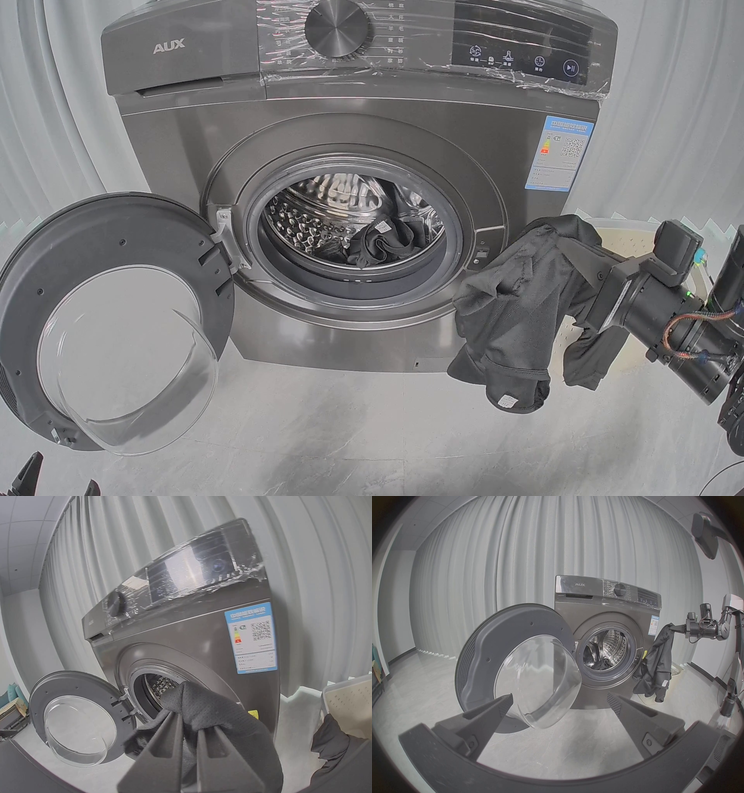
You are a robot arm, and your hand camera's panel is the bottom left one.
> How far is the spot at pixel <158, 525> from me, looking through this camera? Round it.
65 centimetres
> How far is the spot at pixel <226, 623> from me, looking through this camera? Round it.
19 centimetres
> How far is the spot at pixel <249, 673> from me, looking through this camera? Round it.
21 centimetres
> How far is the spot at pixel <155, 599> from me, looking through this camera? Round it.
22 centimetres
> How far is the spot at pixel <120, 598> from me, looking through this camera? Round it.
26 centimetres
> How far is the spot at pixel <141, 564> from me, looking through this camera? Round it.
80 centimetres
